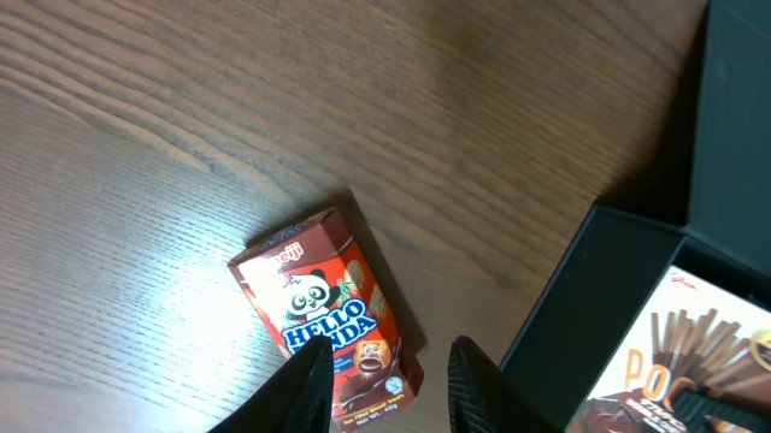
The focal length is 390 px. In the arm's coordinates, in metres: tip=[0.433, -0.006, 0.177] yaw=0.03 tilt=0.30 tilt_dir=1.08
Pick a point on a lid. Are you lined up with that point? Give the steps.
Lid: at (729, 211)
Spot straight below the gripper: (347, 220)
Offset right in the image ≈ 0.224 m
Offset up in the image ≈ 0.012 m
Image right, in the arm's axes = (cos(yaw), sin(yaw)) = (cos(0.03), sin(0.03)) = (1.000, 0.030)
Image up, in the arm's axes = (-sin(yaw), cos(yaw)) = (-0.030, 1.000)
Move = offset right × image right + offset up × image up = 0.224 × (1.000, 0.030) + 0.012 × (-0.030, 1.000) = (0.224, 0.019) m
Goal = tip + move = (0.433, -0.006) + (0.224, 0.019) = (0.657, 0.013) m
Length of the move = √(0.224² + 0.019²) = 0.225 m
Lined up (within 0.02 m)? 0.225 ≥ 0.02, so no
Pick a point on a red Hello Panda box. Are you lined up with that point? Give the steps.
Red Hello Panda box: at (304, 274)
Spot straight below the gripper: (347, 220)
Offset right in the image ≈ -0.028 m
Offset up in the image ≈ -0.029 m
Image right, in the arm's axes = (cos(yaw), sin(yaw)) = (cos(0.03), sin(0.03)) = (1.000, 0.030)
Image up, in the arm's axes = (-sin(yaw), cos(yaw)) = (-0.030, 1.000)
Move = offset right × image right + offset up × image up = -0.028 × (1.000, 0.030) + (-0.029) × (-0.030, 1.000) = (-0.027, -0.030) m
Goal = tip + move = (0.433, -0.006) + (-0.027, -0.030) = (0.406, -0.036) m
Length of the move = √((-0.027)² + (-0.030)²) = 0.040 m
Lined up (within 0.02 m)? 0.040 ≥ 0.02, so no
